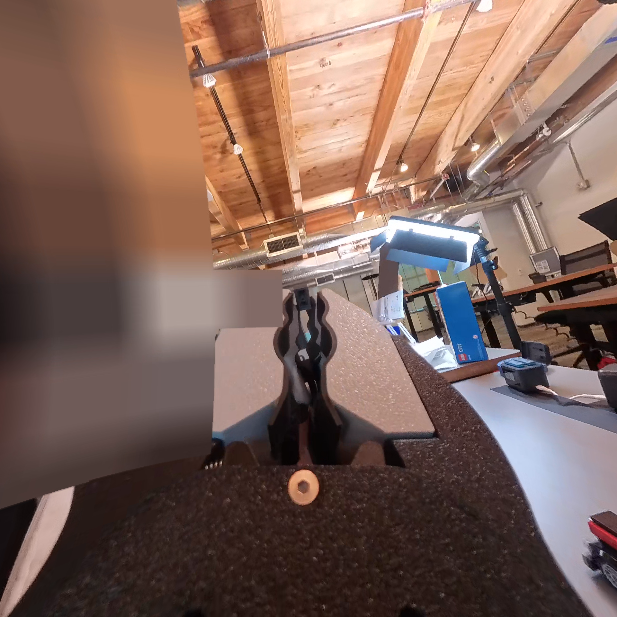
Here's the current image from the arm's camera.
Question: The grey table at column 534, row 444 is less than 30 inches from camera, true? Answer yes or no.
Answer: yes

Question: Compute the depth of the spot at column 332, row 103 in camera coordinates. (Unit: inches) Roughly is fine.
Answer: approximately 118 inches

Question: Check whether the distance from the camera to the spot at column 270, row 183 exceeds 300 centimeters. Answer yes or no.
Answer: yes

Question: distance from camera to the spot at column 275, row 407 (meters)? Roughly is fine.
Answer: approximately 0.07 meters

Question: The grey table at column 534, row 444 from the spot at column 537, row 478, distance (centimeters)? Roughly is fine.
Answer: approximately 8 centimeters

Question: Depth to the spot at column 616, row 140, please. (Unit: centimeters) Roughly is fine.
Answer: approximately 348 centimeters

